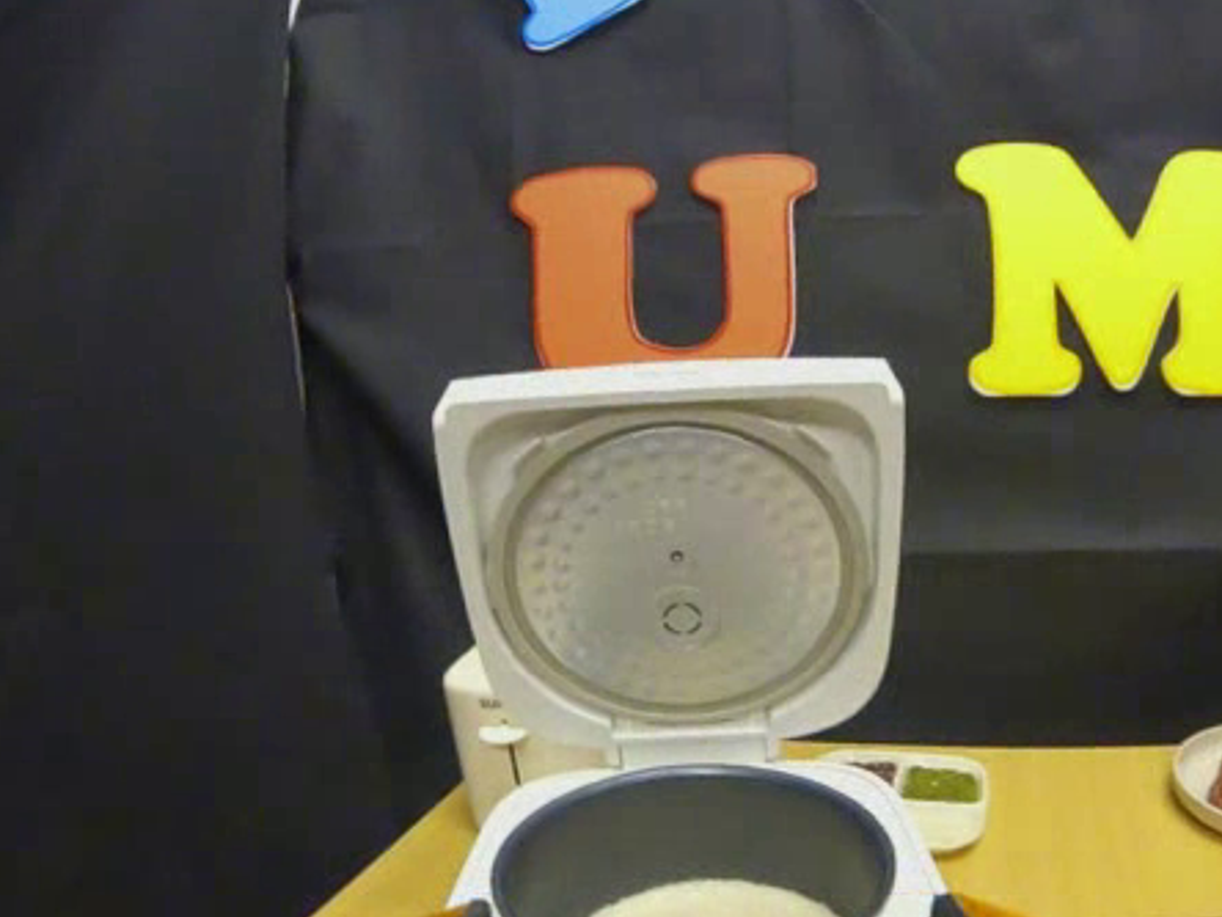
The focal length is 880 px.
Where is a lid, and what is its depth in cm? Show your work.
Position in the image: (675, 488)
Endpoints: (459, 568), (896, 554)
Size in pixels = √((896 - 459)² + (568 - 554)²) = 437 px
Real size ≈ 22.1 cm
Depth = focal length × real size / size in pixels = 880 × 22.1 / 437 = 44.5 cm
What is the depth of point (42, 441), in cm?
63.2
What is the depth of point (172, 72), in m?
0.654
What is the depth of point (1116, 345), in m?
0.795
